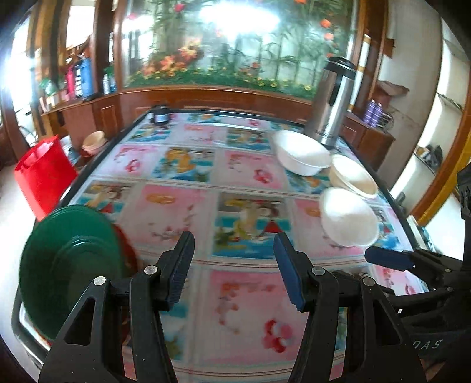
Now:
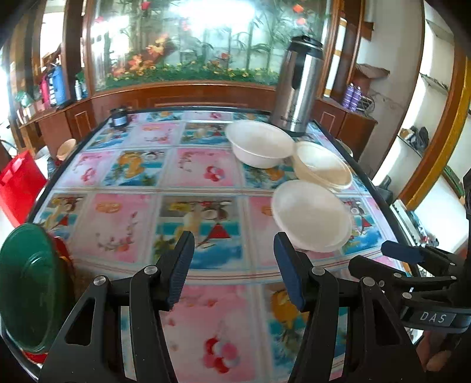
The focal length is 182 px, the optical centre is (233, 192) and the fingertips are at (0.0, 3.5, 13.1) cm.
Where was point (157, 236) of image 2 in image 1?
[216, 228]
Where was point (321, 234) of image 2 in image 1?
[358, 235]
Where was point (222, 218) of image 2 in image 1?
[275, 216]
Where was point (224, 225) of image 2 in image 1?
[277, 222]
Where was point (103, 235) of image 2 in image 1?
[157, 225]
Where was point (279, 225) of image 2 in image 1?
[323, 225]
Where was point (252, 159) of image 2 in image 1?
[297, 166]
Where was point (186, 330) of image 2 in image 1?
[248, 313]
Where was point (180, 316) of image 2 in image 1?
[242, 300]
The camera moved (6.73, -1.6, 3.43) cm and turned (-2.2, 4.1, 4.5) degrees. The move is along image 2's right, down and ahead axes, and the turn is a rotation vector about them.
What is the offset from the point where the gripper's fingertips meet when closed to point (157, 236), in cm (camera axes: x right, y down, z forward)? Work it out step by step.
Same point in image 1: (216, 228)
Lens distortion: too large to triangulate
Depth ≈ 23.6 cm
Right of the camera ≈ -10.8 cm
Down from the camera ≈ 6.2 cm
Offset = (right, down, depth) - fingertips = (-10.8, 6.2, 23.6) - (0.0, 3.5, 13.1) = (-10.8, 2.7, 10.5) cm
Between the fingers? no
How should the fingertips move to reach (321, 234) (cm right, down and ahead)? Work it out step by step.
Same point in image 1: (358, 235)
Lens distortion: too large to triangulate
Depth ≈ 26.3 cm
Right of the camera ≈ 14.1 cm
Down from the camera ≈ 6.8 cm
Offset = (right, down, depth) - fingertips = (14.1, 6.8, 26.3) - (0.0, 3.5, 13.1) = (14.1, 3.3, 13.2) cm
Between the fingers? no
